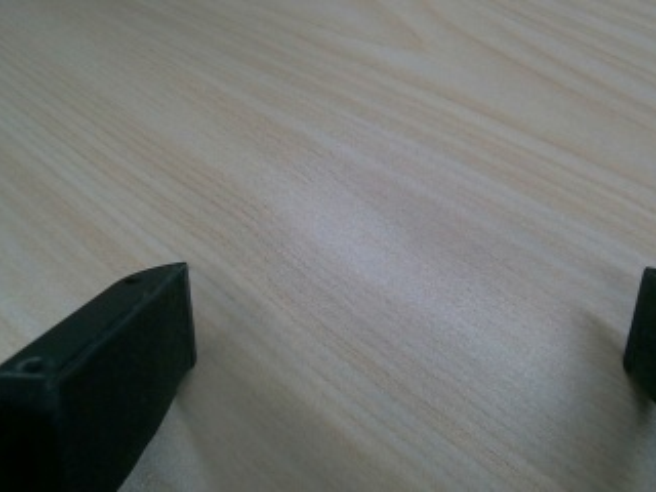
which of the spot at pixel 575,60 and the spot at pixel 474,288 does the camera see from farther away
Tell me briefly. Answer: Farther: the spot at pixel 575,60
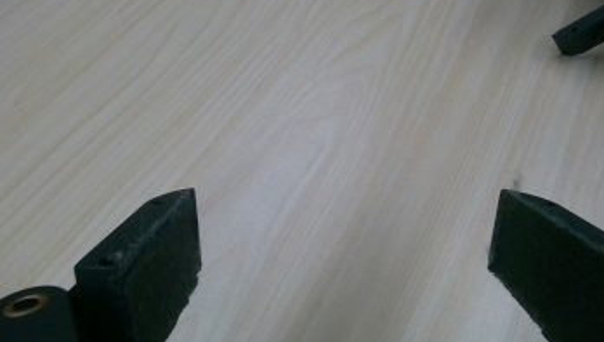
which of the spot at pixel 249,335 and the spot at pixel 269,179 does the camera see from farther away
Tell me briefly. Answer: Farther: the spot at pixel 269,179
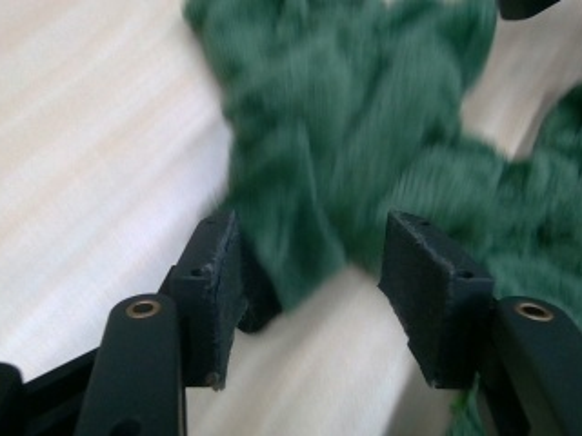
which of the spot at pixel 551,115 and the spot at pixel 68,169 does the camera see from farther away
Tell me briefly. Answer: Farther: the spot at pixel 551,115
